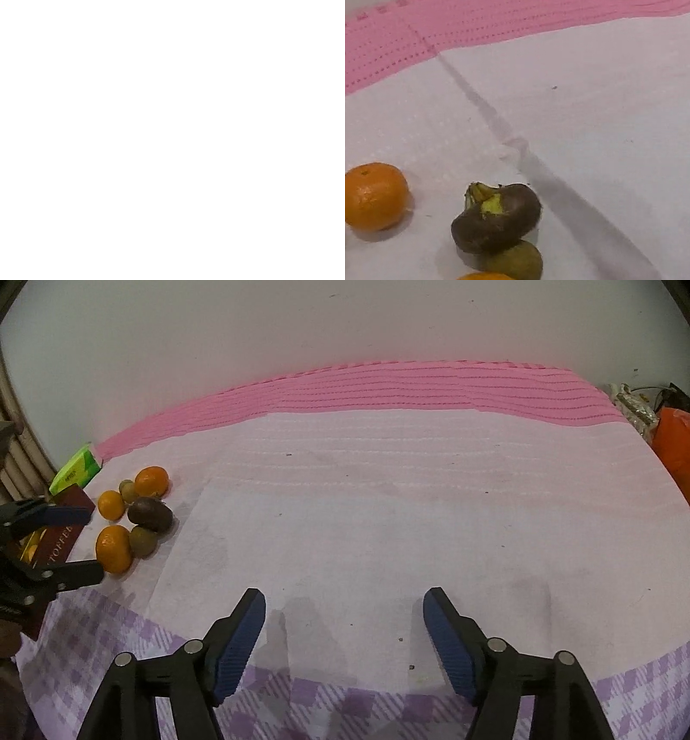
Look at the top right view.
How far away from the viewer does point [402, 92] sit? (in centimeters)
That's 23.7 cm.
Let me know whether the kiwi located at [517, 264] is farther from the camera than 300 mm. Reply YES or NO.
NO.
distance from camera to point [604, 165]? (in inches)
Roughly 7.5 in.
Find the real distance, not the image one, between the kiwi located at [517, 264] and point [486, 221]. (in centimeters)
About 2.3 cm apart.
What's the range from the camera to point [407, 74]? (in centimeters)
I'd say 25.2 cm.
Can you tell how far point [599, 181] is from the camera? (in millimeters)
182 mm, roughly.
